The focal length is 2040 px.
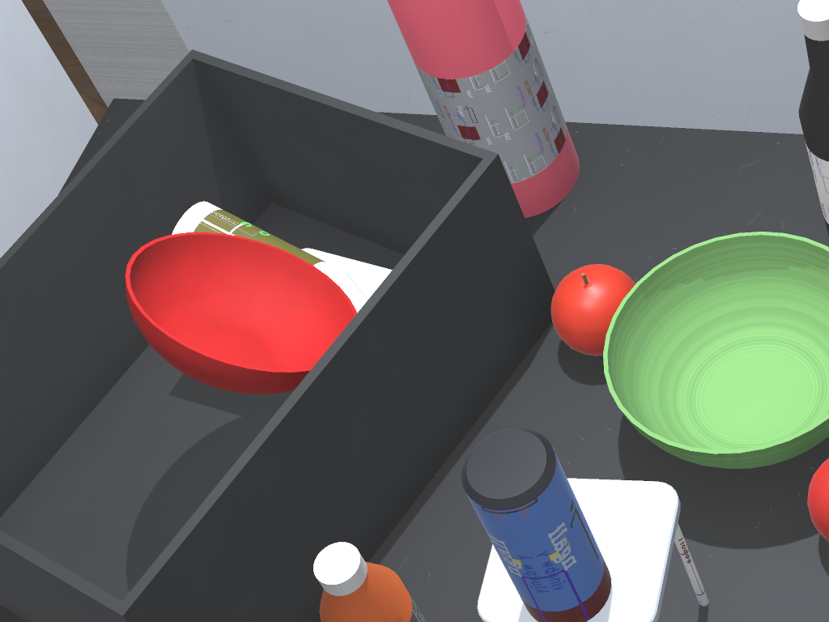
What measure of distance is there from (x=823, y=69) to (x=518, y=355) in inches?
12.37

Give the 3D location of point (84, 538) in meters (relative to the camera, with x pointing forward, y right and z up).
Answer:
(1.501, -0.243, -0.168)

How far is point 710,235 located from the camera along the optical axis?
1500 millimetres

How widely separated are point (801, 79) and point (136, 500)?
25.21 inches

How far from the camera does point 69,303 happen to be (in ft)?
5.00

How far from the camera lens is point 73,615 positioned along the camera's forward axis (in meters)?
1.33

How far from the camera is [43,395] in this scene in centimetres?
153.5

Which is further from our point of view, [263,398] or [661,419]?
[263,398]

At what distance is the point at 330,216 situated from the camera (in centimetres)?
161.2

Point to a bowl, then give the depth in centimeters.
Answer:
(727, 351), 142.1 centimeters

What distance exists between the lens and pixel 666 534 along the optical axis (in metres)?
1.20

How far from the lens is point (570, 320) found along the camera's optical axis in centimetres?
142.5

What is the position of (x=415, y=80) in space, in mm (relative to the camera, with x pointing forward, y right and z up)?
(1853, 1, 209)

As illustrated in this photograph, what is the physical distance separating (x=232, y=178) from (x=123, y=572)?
0.34 metres

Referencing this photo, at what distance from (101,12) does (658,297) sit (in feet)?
5.60

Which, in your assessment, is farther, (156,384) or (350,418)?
(156,384)

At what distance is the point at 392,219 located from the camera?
60.78 inches

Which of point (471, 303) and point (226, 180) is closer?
point (471, 303)
